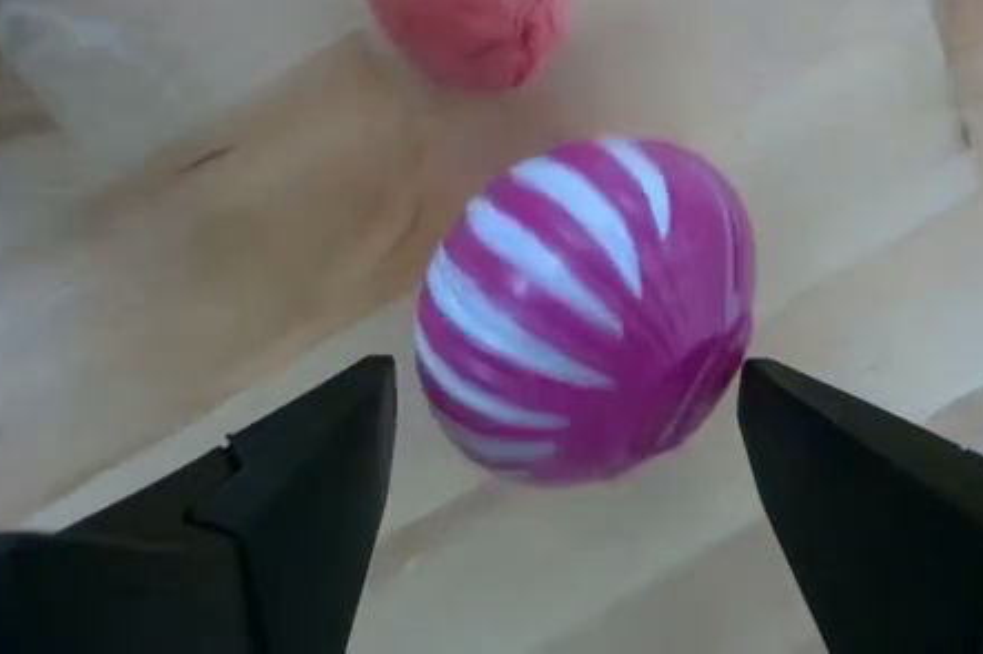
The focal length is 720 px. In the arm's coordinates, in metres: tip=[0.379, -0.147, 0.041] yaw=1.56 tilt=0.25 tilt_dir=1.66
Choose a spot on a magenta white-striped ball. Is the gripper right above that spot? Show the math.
Magenta white-striped ball: pixel (582, 309)
Spot straight below the gripper: (571, 387)
Offset right in the picture ≈ -0.005 m
Offset up in the picture ≈ 0.020 m
Picture right, in the arm's axes = (cos(yaw), sin(yaw)) = (cos(1.56), sin(1.56)) = (0.011, 1.000)
Picture up, in the arm's axes = (-sin(yaw), cos(yaw)) = (-1.000, 0.011)
Move = offset right * picture right + offset up * picture up = -0.005 * (0.011, 1.000) + 0.020 * (-1.000, 0.011) = (-0.020, -0.005) m
Target = tip + move = (0.379, -0.147) + (-0.020, -0.005) = (0.359, -0.152) m
Distance to move = sqrt((-0.020)^2 + (-0.005)^2) = 0.021 m
Lined up (within 0.02 m)? 0.021 >= 0.02, so no
